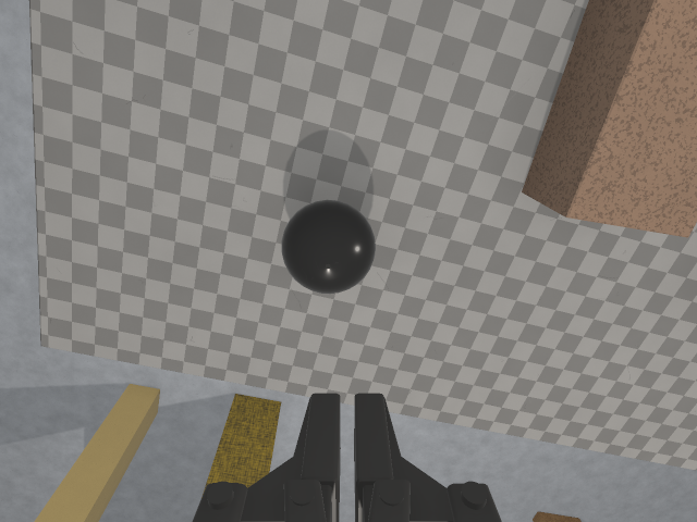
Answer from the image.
> Need the left-right offset of the box located at column 625, row 121 wrt the fingertips.
Right: 13.3 centimeters
> Which way is the ball located at column 328, row 246 from the gripper, left or right?
Left
> Estimate how much forward motion is left before the fingertips come level with the ball located at column 328, row 246.
12.0 centimeters
> How do I reposition the tool tip sideways and up or down so it's aimed at the spot at pixel column 380, row 199?
Right: 2.1 centimeters, up: 1.4 centimeters
> Tell me the along-axis distance from the gripper's tips to the box located at column 625, row 121.
12.3 centimeters
> Report the distance the spot at pixel column 573, row 323 lies ahead of the fingertips along the gripper's heading.
18.2 centimeters
